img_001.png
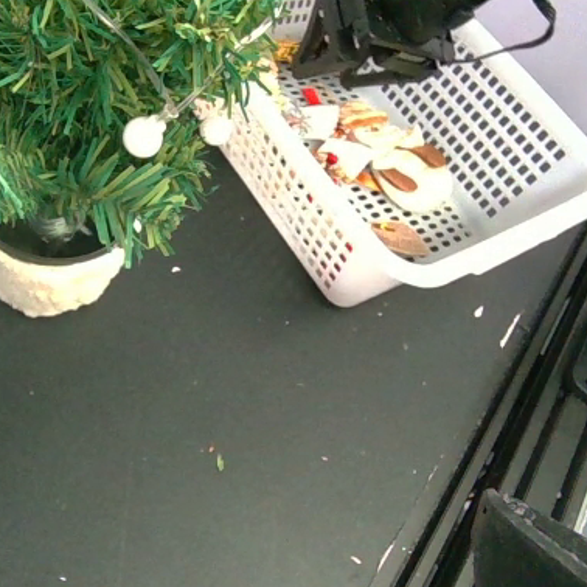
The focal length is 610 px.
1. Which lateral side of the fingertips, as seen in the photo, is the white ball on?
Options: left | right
left
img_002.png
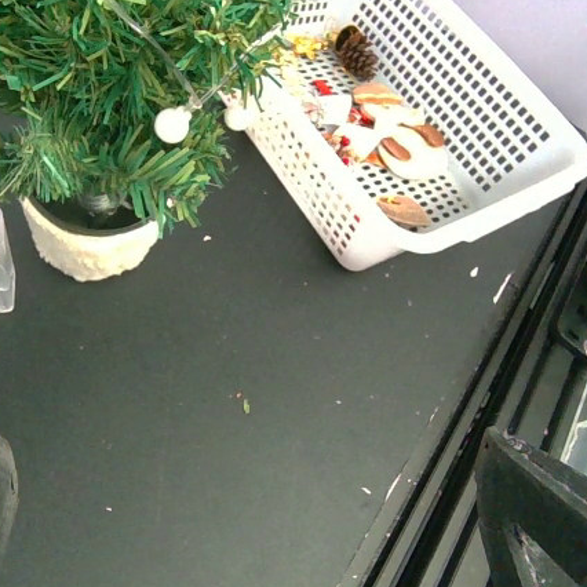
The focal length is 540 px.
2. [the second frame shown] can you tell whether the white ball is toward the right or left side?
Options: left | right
left
